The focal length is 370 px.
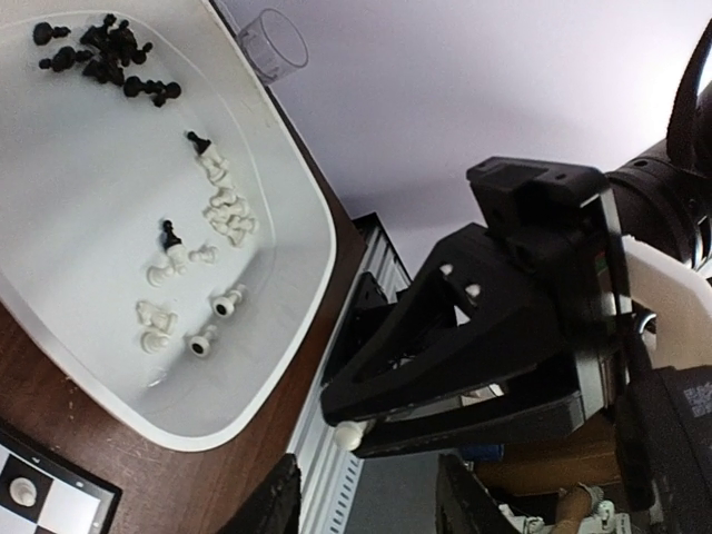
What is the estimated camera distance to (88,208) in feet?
0.72

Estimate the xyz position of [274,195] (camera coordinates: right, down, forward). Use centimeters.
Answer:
(-9.2, -8.3, 36.1)

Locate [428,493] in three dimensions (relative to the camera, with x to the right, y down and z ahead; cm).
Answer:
(10.7, 36.5, 56.1)

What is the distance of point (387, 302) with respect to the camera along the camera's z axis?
0.59m

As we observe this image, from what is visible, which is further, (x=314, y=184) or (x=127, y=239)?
(x=314, y=184)

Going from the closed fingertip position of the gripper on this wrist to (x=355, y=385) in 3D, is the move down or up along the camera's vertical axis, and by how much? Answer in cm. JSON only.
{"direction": "up", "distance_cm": 1.9}

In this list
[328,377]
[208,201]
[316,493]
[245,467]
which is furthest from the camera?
[328,377]

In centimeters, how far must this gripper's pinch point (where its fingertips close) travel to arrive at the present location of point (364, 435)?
3.1

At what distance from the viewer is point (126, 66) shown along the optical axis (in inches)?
9.84

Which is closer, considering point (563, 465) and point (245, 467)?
point (245, 467)

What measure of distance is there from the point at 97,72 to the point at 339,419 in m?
0.33

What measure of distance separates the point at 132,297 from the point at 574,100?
0.56 m

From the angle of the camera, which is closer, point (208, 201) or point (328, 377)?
point (208, 201)

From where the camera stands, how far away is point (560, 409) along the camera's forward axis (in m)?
0.10

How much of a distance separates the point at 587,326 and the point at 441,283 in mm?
55

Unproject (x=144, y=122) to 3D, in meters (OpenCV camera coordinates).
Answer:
(-0.196, -0.138, 0.272)

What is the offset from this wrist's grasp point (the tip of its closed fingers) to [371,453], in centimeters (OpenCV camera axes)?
(0.1, 0.7, 2.7)

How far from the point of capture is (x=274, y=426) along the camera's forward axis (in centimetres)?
33.5

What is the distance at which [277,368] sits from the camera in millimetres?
252

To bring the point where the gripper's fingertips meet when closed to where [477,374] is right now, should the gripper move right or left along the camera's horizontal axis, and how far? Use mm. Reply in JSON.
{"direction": "right", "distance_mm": 29}

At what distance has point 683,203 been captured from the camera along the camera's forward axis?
0.10m

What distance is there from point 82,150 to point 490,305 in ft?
0.97

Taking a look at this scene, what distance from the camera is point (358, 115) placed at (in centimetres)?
51.9

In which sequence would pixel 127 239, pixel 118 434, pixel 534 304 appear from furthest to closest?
1. pixel 127 239
2. pixel 118 434
3. pixel 534 304

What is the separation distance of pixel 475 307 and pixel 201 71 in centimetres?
34.2

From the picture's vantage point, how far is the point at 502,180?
0.11m

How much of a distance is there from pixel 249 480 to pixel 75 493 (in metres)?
0.16
